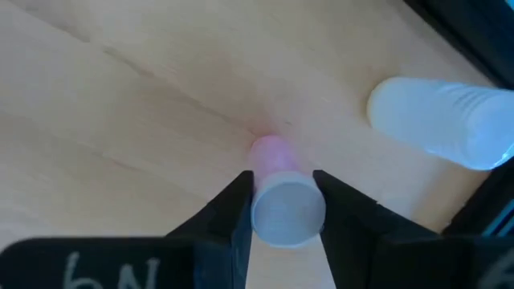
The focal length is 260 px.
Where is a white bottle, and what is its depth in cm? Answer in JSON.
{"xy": [448, 117], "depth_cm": 10.7}
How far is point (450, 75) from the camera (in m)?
0.166
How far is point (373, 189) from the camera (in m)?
0.178
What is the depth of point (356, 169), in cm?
17.0
